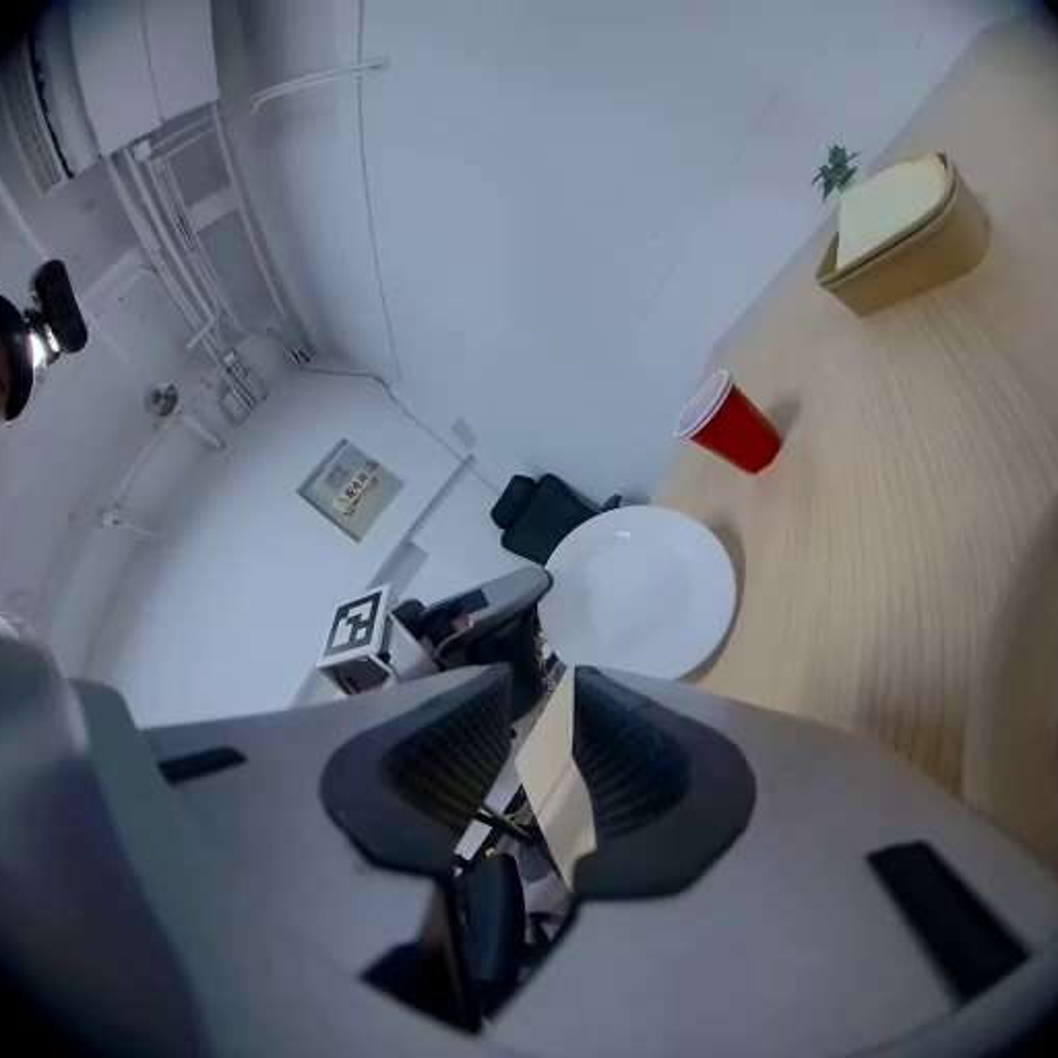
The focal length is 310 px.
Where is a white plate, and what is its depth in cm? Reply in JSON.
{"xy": [641, 596], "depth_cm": 23.4}
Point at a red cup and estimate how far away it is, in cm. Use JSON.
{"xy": [720, 420], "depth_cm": 23.8}
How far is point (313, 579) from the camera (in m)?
1.543
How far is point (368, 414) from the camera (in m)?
1.917
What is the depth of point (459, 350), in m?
1.351
